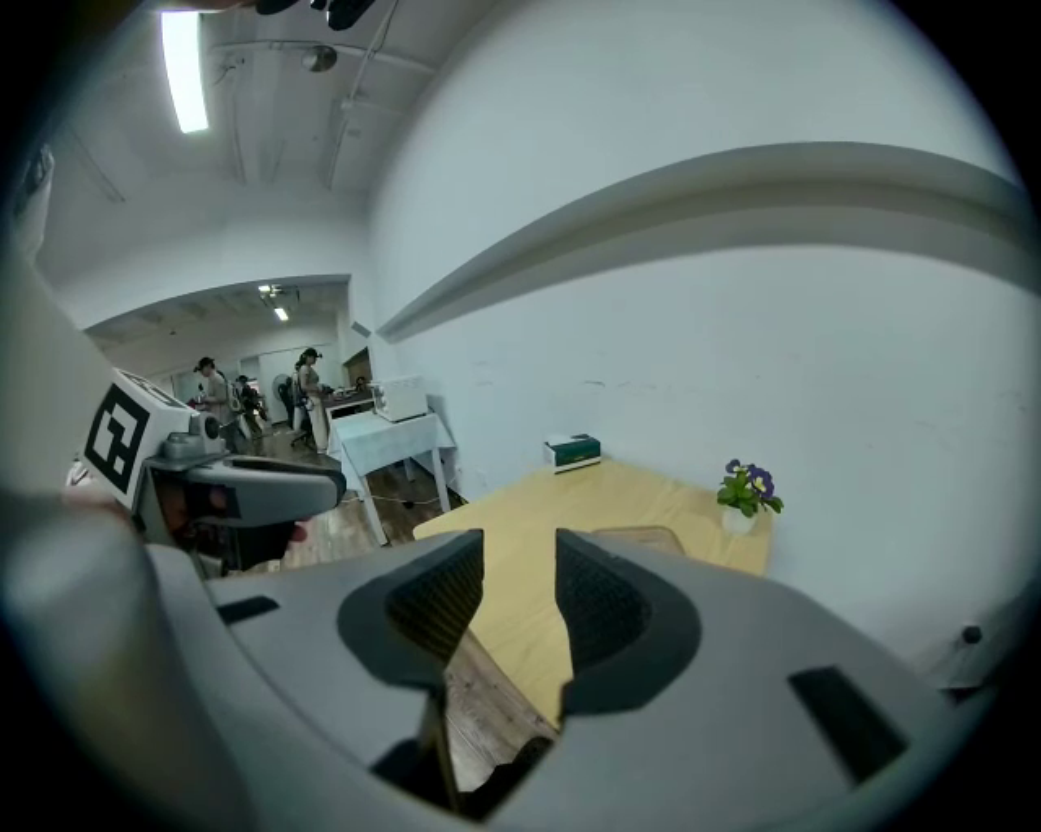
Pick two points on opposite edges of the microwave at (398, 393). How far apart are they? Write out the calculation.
Actual size: about 25.5 cm
Endpoints: (396, 377), (402, 419)
Size in the image = sqrt((402 - 396)^2 + (419 - 377)^2) = 42 px
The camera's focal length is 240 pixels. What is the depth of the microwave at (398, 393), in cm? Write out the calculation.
Depth = focal length * actual size / size in the image = 240 * 25.5 / 42 = 145.7 cm
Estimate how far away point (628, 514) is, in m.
0.501
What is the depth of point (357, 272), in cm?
205.3
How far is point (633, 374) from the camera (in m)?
0.665
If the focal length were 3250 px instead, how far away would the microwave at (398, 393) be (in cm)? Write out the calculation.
Depth = focal length * actual size / size in the image = 3250 * 25.5 / 42 = 1973.2 cm
